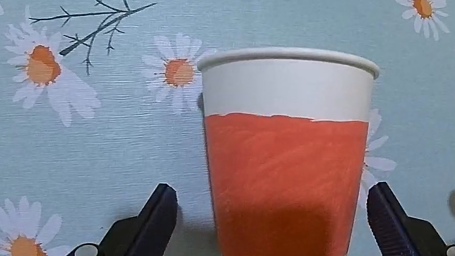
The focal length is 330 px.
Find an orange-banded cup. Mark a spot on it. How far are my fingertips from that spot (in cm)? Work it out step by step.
Where the fingertips would meet: pixel (273, 191), depth ≈ 13.1 cm
Orange-banded cup: pixel (286, 113), depth ≈ 10.6 cm
Ahead = object depth − fingertip depth = 10.6 − 13.1 = -2.5 cm
Right of the fingertips ≈ 0.4 cm
Down from the fingertips ≈ -3.2 cm
Distance = √(ahead² + right² + down²) = √((-2.5)² + 0.4² + (-3.2)²) = 4.1 cm
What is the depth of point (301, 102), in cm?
10.6
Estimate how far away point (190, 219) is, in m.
0.151
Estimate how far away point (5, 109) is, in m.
0.128
